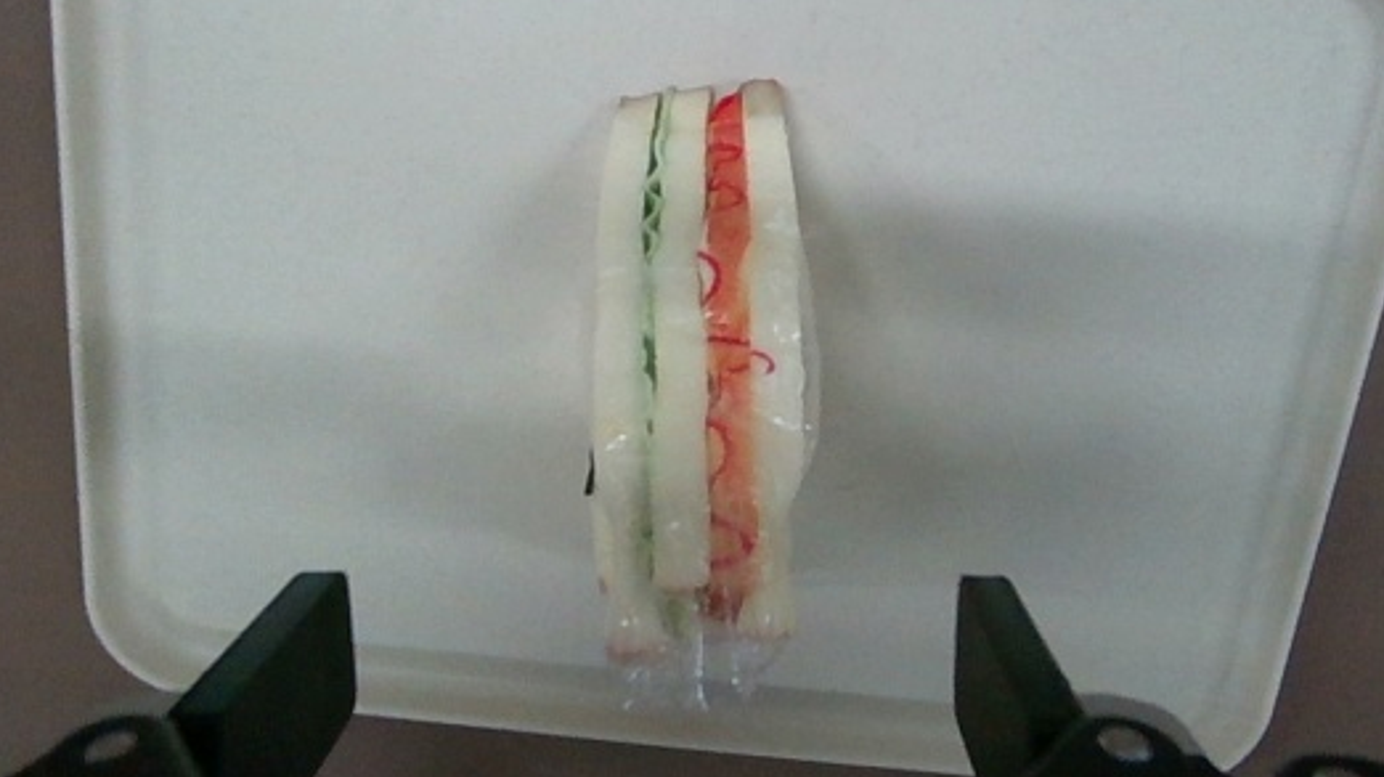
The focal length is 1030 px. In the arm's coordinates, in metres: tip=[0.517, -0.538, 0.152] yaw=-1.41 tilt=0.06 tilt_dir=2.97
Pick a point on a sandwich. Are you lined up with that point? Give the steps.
Sandwich: pixel (701, 380)
Spot straight below the gripper: (689, 425)
Offset right in the image ≈ 0.002 m
Offset up in the image ≈ 0.008 m
Image right, in the arm's axes = (cos(yaw), sin(yaw)) = (cos(-1.41), sin(-1.41)) = (0.160, -0.987)
Image up, in the arm's axes = (-sin(yaw), cos(yaw)) = (0.987, 0.160)
Move = offset right × image right + offset up × image up = 0.002 × (0.160, -0.987) + 0.008 × (0.987, 0.160) = (0.008, -0.001) m
Goal = tip + move = (0.517, -0.538) + (0.008, -0.001) = (0.525, -0.539) m
Distance to move = √(0.008² + (-0.001)²) = 0.008 m
Lined up (within 0.02 m)? 0.008 < 0.02, so yes
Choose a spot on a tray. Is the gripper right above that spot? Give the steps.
Tray: pixel (282, 141)
Spot straight below the gripper: (689, 425)
Offset right in the image ≈ -0.122 m
Offset up in the image ≈ 0.057 m
Image right, in the arm's axes = (cos(yaw), sin(yaw)) = (cos(-1.41), sin(-1.41)) = (0.160, -0.987)
Image up, in the arm's axes = (-sin(yaw), cos(yaw)) = (0.987, 0.160)
Move = offset right × image right + offset up × image up = -0.122 × (0.160, -0.987) + 0.057 × (0.987, 0.160) = (0.037, 0.130) m
Goal = tip + move = (0.517, -0.538) + (0.037, 0.130) = (0.554, -0.408) m
Distance to move = √(0.037² + 0.130²) = 0.135 m
Lined up (within 0.02 m)? 0.135 ≥ 0.02, so no
